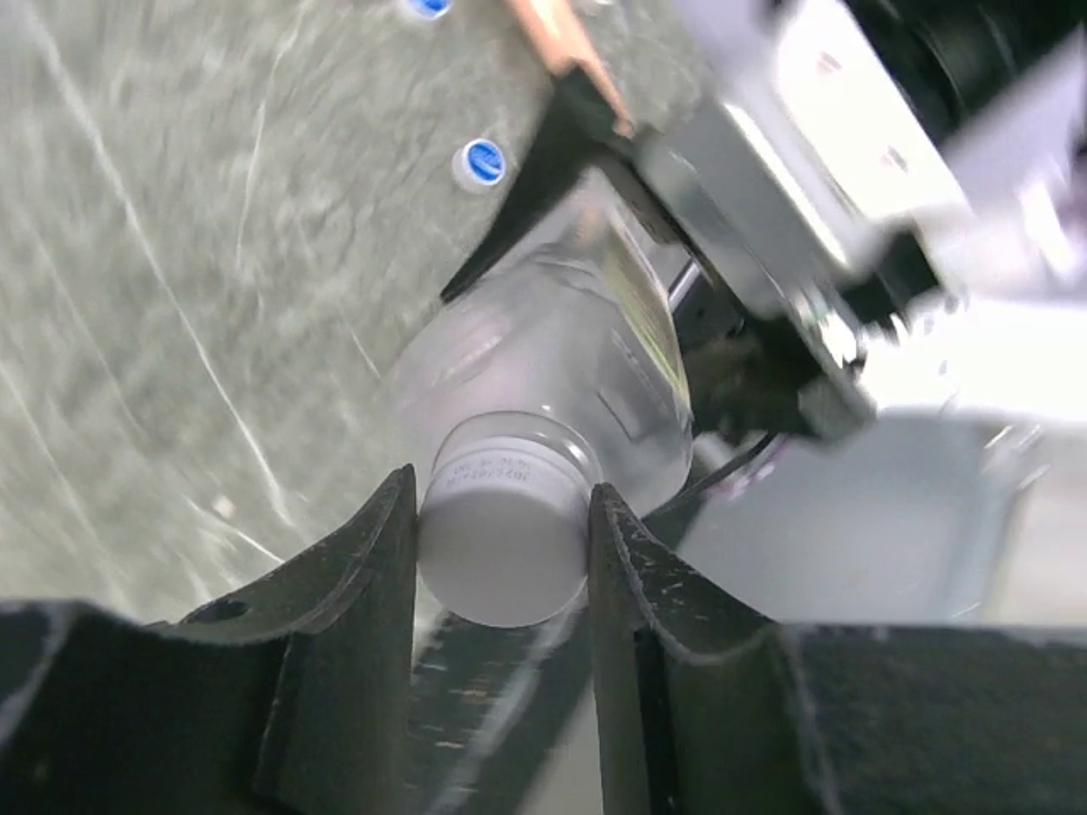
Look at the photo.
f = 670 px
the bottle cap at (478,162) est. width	34 millimetres
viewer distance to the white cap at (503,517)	115 millimetres
